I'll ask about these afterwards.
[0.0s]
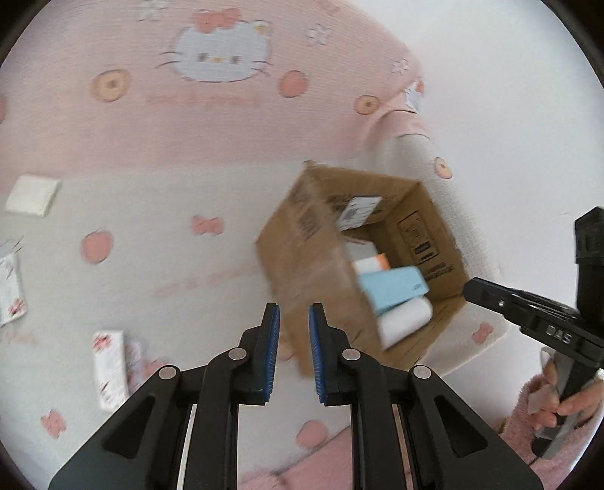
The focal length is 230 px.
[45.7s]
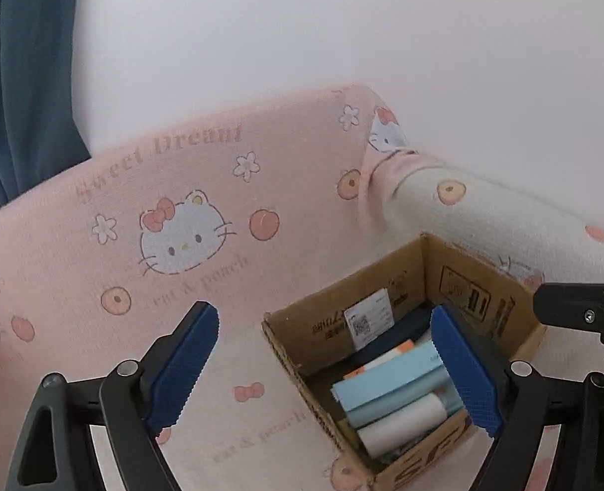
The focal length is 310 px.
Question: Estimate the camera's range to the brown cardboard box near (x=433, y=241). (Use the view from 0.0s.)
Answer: ~15.7 inches

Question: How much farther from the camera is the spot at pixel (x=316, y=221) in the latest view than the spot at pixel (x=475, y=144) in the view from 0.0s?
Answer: 10.3 inches

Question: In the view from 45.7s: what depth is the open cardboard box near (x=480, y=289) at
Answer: ~15.3 inches

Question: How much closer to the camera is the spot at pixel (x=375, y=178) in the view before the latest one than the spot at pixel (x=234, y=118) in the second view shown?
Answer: 8.8 inches

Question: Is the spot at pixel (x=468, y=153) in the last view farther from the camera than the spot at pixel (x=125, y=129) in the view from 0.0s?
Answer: yes

